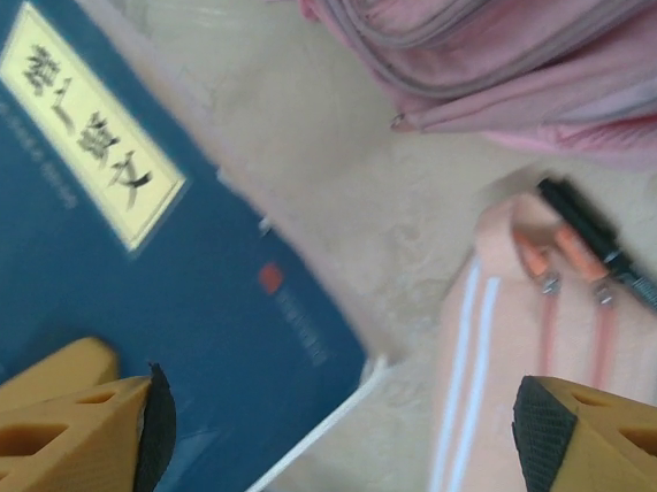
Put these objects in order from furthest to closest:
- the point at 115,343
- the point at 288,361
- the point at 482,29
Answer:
the point at 482,29 > the point at 115,343 > the point at 288,361

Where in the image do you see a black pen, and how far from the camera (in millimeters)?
[618, 273], 205 millimeters

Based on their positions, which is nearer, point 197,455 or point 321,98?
point 197,455

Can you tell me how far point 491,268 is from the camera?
23.4cm

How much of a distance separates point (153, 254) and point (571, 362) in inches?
8.53

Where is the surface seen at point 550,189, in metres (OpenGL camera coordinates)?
(0.110, 0.028, -0.220)

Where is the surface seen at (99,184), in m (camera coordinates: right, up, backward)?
(-0.074, 0.020, -0.148)

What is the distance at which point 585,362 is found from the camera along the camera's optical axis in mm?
233

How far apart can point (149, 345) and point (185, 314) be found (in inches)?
0.72

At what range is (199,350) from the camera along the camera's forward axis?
0.131 meters

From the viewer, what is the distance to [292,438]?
0.117 meters

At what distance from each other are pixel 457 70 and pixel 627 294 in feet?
0.429

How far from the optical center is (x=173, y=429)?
98 millimetres

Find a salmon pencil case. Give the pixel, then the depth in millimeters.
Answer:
(526, 341), 258 millimeters

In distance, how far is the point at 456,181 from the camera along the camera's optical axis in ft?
0.884

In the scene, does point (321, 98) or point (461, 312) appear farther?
point (321, 98)

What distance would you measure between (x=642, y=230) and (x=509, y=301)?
81 mm

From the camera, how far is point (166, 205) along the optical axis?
135mm

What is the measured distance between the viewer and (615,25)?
6.04 inches
